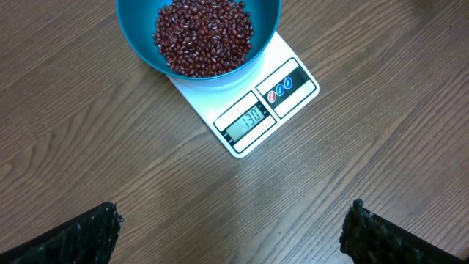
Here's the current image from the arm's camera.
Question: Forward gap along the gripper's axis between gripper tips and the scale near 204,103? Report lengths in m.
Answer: 0.223 meters

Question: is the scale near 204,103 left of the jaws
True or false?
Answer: true

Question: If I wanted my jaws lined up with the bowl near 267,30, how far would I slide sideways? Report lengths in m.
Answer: right by 0.036 meters

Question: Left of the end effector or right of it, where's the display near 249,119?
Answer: right

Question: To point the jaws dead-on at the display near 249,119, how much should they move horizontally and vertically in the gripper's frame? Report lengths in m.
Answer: right by 0.019 meters; down by 0.051 meters

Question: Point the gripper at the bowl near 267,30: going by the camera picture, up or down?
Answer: up

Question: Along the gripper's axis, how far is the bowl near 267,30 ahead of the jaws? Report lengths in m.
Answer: 0.215 meters

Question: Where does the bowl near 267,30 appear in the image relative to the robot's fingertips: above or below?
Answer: above

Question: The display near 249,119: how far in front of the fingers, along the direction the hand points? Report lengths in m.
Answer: 0.222 meters

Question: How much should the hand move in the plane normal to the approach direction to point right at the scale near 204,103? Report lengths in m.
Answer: left by 0.041 meters; down by 0.030 meters

